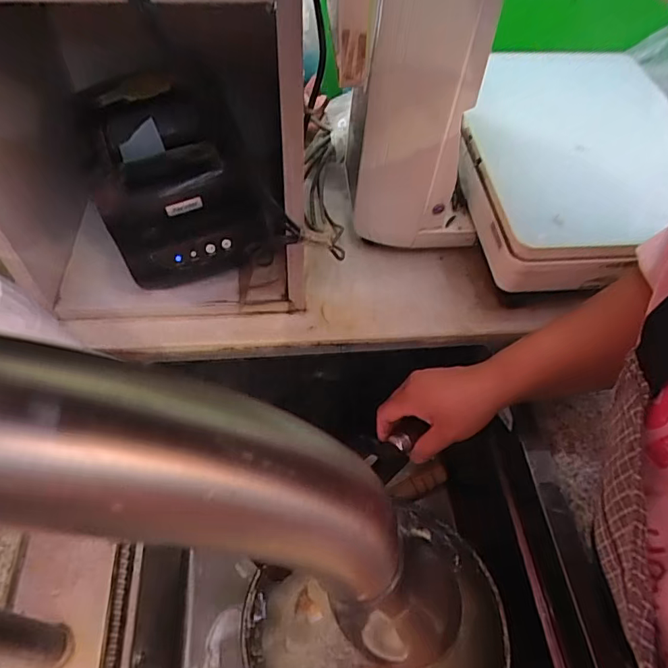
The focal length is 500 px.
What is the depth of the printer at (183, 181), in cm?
52.8
